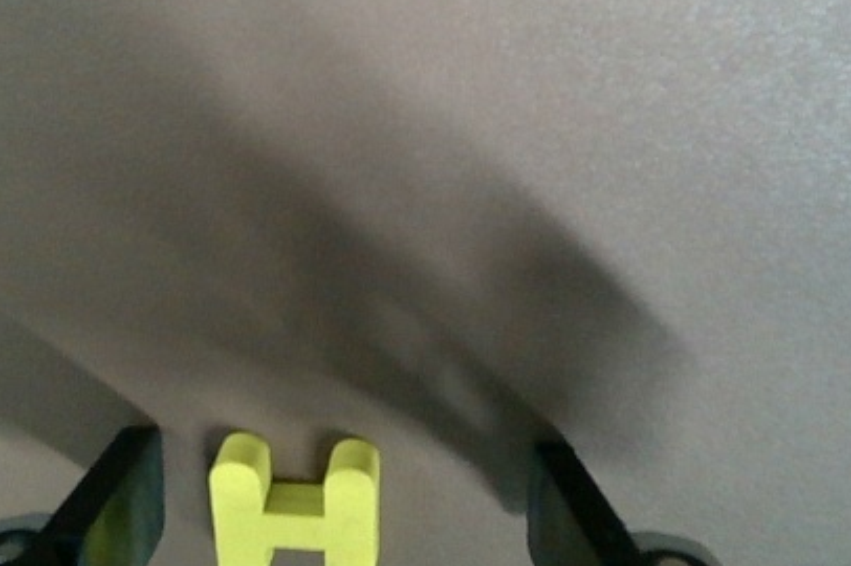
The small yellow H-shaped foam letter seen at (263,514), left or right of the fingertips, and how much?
14 mm left
